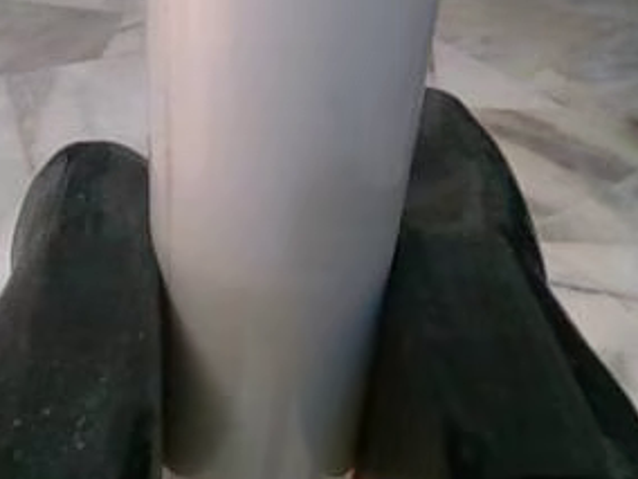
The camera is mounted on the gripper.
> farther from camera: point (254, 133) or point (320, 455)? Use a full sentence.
Of point (254, 133) and point (320, 455), the one with the larger depth is point (320, 455).
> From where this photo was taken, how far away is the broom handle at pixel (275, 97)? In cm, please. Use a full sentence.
In this image, the depth of the broom handle at pixel (275, 97) is roughly 6.1cm.
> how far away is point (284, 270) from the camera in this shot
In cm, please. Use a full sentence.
In camera coordinates, point (284, 270) has a depth of 7.0cm.
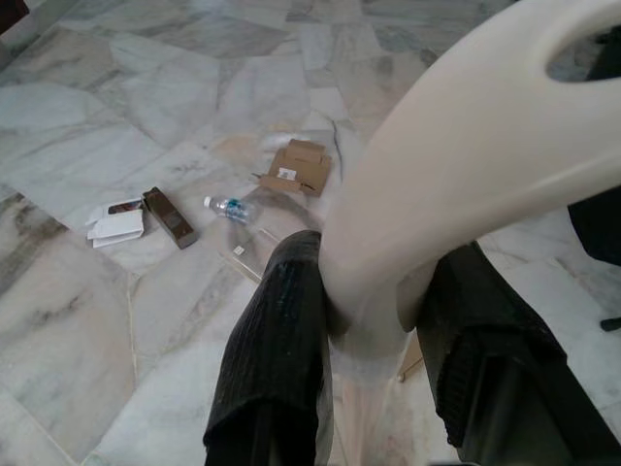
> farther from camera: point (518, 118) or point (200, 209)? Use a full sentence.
Of point (518, 118) and point (200, 209), the one with the larger depth is point (200, 209).
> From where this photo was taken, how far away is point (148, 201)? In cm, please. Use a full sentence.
In this image, the depth of point (148, 201) is roughly 94.7cm.
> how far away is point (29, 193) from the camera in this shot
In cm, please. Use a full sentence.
In camera coordinates, point (29, 193) has a depth of 102.1cm.
